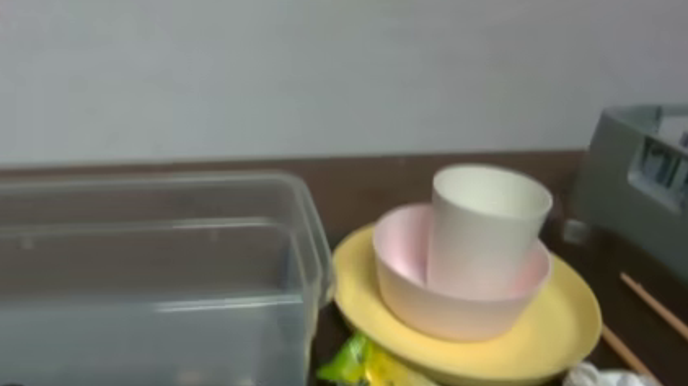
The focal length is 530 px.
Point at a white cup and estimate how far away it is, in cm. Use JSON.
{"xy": [499, 199], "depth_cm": 36.9}
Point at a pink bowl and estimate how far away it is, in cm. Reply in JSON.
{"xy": [449, 316], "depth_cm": 33.4}
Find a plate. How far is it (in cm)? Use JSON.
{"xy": [507, 362], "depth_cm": 33.3}
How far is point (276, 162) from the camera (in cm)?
61.3
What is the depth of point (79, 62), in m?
0.548
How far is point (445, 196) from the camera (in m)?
0.338
